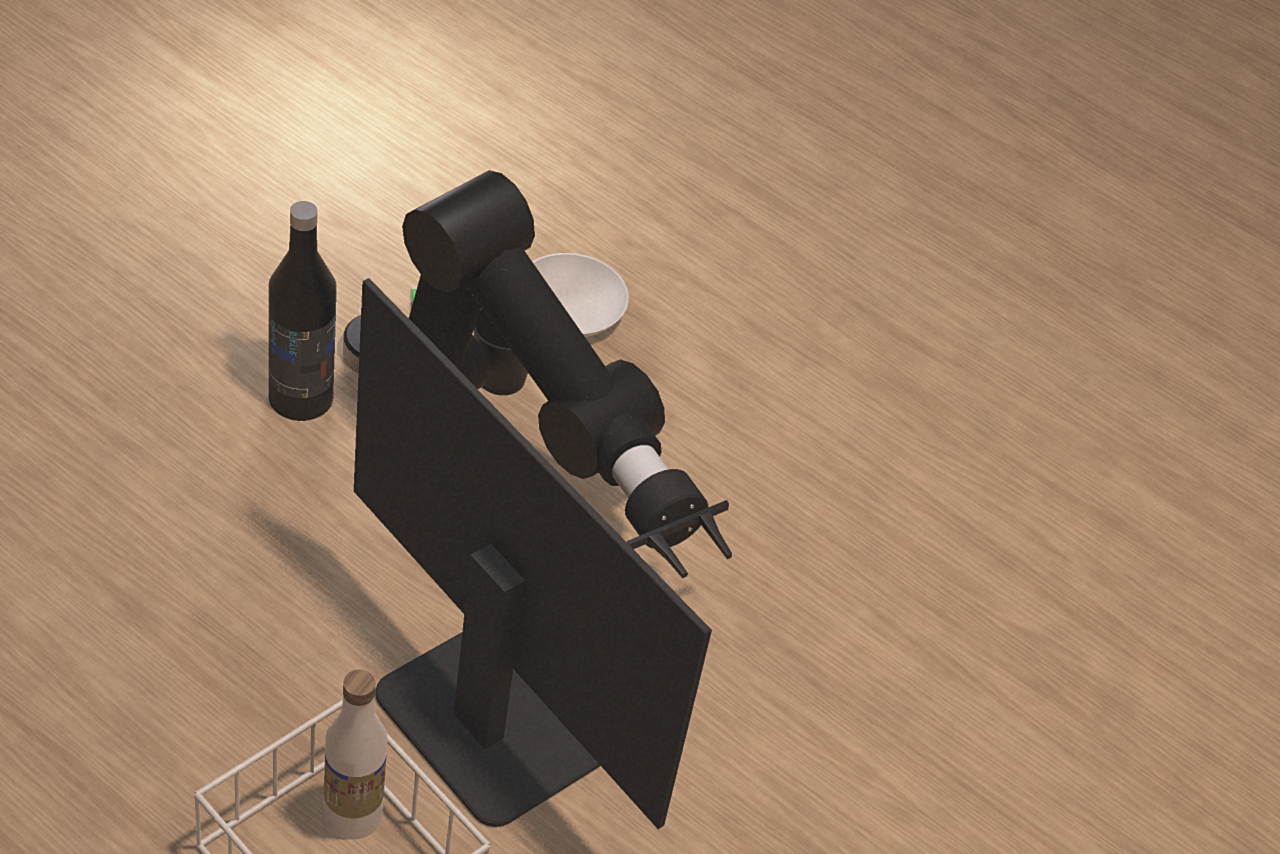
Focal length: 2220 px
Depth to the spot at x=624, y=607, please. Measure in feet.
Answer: Looks like 6.6 feet.
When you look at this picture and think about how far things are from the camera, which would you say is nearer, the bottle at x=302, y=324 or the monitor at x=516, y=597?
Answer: Pretty sure it's the monitor.
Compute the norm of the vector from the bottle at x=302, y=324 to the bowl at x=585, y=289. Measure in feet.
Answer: About 1.5 feet, straight-line.
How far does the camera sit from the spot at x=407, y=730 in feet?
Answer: It's about 7.6 feet away.
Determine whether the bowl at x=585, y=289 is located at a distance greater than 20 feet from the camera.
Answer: no
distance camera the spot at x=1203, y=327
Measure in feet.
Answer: Close to 9.6 feet.
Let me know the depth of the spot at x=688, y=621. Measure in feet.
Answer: 6.3 feet or so.
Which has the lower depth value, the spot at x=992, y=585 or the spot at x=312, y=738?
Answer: The spot at x=312, y=738, it seems.
